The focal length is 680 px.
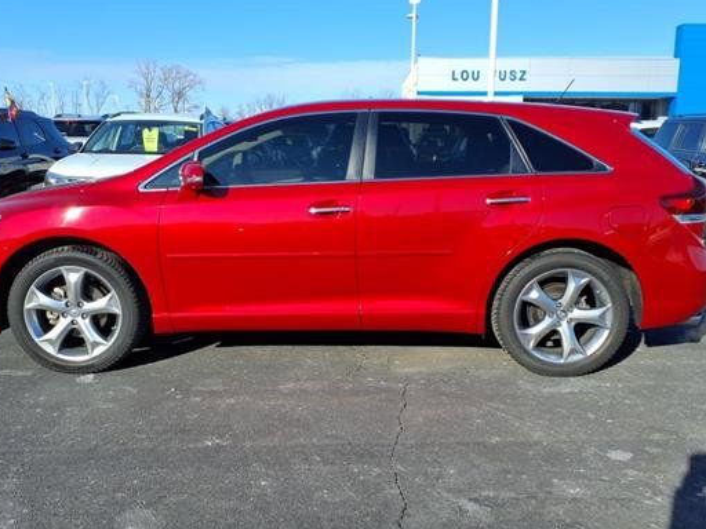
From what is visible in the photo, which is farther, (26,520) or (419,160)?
(419,160)

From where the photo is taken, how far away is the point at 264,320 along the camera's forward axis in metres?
4.34

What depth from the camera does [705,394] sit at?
13.4ft

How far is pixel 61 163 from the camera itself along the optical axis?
891cm

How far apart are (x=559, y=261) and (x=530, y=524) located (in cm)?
185

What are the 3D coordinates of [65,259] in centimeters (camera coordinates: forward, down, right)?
(432, -3, -182)

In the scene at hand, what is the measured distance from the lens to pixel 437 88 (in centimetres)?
3342

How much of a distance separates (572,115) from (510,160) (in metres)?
0.56

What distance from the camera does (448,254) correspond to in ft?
13.8

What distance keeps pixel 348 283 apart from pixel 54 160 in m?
8.29

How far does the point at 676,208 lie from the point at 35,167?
364 inches

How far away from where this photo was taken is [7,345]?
5087 millimetres

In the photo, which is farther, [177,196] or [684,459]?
[177,196]

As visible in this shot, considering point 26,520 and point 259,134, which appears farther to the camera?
point 259,134

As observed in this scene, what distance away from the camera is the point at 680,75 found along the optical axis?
110 ft

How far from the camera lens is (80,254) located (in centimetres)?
431

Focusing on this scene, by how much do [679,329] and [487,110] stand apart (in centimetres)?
238

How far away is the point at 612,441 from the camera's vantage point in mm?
3505

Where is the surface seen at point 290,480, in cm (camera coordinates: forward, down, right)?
(316, 100, -29)

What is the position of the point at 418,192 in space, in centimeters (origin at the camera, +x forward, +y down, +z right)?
(419, -45, 40)

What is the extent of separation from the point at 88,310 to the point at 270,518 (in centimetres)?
217
